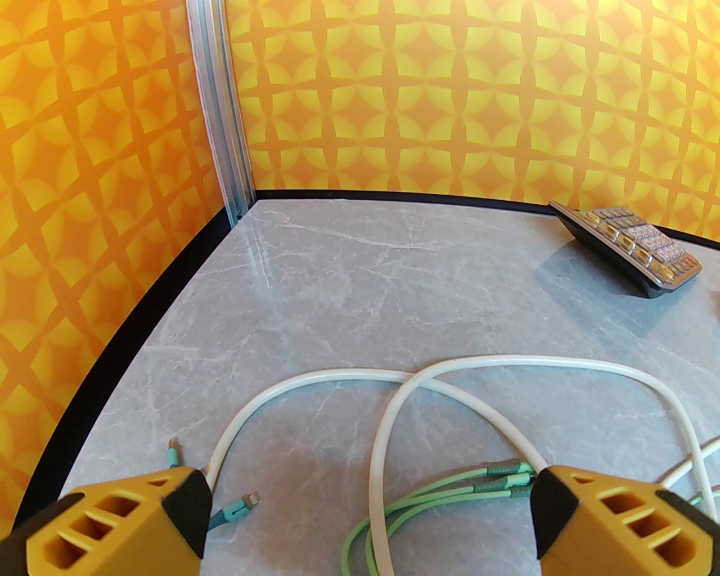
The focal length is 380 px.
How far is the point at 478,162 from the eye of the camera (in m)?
0.399

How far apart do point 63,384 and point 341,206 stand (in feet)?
1.127

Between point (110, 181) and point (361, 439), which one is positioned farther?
point (110, 181)

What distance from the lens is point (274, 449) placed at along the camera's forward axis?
206 mm

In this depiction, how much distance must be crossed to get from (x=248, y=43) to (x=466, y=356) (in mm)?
415

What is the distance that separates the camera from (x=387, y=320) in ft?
0.916

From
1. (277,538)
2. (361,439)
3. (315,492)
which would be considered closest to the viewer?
(277,538)

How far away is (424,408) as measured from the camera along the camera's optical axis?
221 millimetres

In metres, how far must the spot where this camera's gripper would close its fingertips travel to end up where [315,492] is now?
0.111

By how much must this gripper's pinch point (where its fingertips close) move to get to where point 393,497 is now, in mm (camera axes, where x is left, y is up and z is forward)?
(-23, -58, 89)

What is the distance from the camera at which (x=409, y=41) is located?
1.067 ft

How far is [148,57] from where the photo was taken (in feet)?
0.891

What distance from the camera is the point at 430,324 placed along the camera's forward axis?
0.273 metres

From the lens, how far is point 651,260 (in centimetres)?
27.6

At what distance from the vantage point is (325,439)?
21.0 cm

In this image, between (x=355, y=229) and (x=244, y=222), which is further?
(x=244, y=222)

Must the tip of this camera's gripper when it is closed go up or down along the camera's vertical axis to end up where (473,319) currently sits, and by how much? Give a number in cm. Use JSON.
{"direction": "up", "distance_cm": 3.3}

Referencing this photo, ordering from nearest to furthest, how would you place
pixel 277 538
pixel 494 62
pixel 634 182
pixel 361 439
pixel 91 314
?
1. pixel 277 538
2. pixel 361 439
3. pixel 91 314
4. pixel 494 62
5. pixel 634 182

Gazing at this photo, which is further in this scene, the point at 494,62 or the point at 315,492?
the point at 494,62

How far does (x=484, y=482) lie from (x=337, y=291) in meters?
0.188

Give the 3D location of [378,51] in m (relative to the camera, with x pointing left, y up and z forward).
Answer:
(-0.020, 0.271, 0.339)

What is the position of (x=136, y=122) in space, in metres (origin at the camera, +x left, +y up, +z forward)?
(0.220, 0.177, 0.285)

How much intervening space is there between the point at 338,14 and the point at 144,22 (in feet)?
0.696

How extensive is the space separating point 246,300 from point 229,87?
0.274 m

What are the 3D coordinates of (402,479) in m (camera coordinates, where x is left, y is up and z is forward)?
(-0.023, -0.096, 0.188)

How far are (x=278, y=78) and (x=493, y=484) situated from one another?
17.55 inches

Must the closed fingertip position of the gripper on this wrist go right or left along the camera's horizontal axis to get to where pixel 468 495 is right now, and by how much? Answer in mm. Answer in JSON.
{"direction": "right", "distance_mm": 61}
